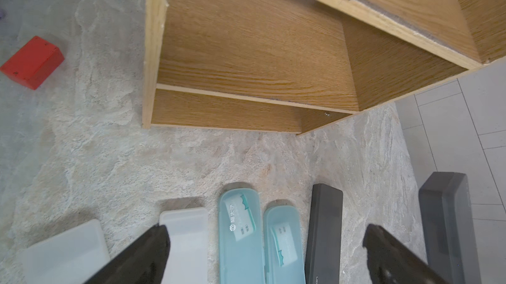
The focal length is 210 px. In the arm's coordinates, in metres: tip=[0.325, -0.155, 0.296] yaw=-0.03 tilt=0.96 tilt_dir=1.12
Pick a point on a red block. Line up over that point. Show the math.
Red block: pixel (34, 61)
Spot straight below the gripper: (176, 211)
Error right in the image ≈ -0.194 m
Error up in the image ≈ 0.166 m
Image right, in the arm's axes = (cos(yaw), sin(yaw)) = (cos(-0.03), sin(-0.03)) = (1.000, -0.030)
Image up, in the arm's axes = (-sin(yaw), cos(yaw)) = (0.030, 1.000)
Move = error right × image right + error up × image up = -0.194 × (1.000, -0.030) + 0.166 × (0.030, 1.000) = (-0.189, 0.172) m
Target = tip + move = (0.325, -0.155) + (-0.189, 0.172) = (0.136, 0.017) m
Length of the move = √((-0.189)² + 0.172²) = 0.256 m
Lined up already (within 0.02 m)? 0.256 ≥ 0.02, so no
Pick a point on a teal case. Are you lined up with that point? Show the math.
Teal case: pixel (285, 273)
Spot straight below the gripper: (176, 211)
Error right in the image ≈ 0.194 m
Error up in the image ≈ -0.097 m
Image right, in the arm's axes = (cos(yaw), sin(yaw)) = (cos(-0.03), sin(-0.03)) = (1.000, -0.030)
Image up, in the arm's axes = (-sin(yaw), cos(yaw)) = (0.030, 1.000)
Move = error right × image right + error up × image up = 0.194 × (1.000, -0.030) + (-0.097) × (0.030, 1.000) = (0.191, -0.103) m
Target = tip + move = (0.325, -0.155) + (0.191, -0.103) = (0.516, -0.258) m
Length of the move = √(0.191² + (-0.103)²) = 0.217 m
Lined up (within 0.02 m)? 0.217 ≥ 0.02, so no
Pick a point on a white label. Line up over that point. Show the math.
White label: pixel (281, 231)
Spot straight below the gripper: (176, 211)
Error right in the image ≈ 0.186 m
Error up in the image ≈ -0.036 m
Image right, in the arm's axes = (cos(yaw), sin(yaw)) = (cos(-0.03), sin(-0.03)) = (1.000, -0.030)
Image up, in the arm's axes = (-sin(yaw), cos(yaw)) = (0.030, 1.000)
Move = error right × image right + error up × image up = 0.186 × (1.000, -0.030) + (-0.036) × (0.030, 1.000) = (0.185, -0.042) m
Target = tip + move = (0.325, -0.155) + (0.185, -0.042) = (0.510, -0.197) m
Length of the move = √(0.185² + (-0.042)²) = 0.190 m
Lined up already (within 0.02 m)? 0.190 ≥ 0.02, so no
